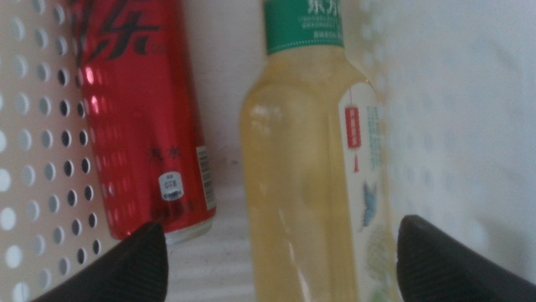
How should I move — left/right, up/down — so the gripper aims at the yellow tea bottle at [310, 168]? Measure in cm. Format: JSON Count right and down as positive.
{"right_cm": 1.4, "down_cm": -0.8}

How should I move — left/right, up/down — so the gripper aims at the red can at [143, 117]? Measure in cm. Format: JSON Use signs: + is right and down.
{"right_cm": -6.1, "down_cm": -2.4}

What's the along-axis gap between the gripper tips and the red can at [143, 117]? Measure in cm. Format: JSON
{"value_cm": 6.6}

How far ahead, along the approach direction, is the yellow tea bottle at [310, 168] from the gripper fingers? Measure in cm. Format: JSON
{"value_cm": 4.6}

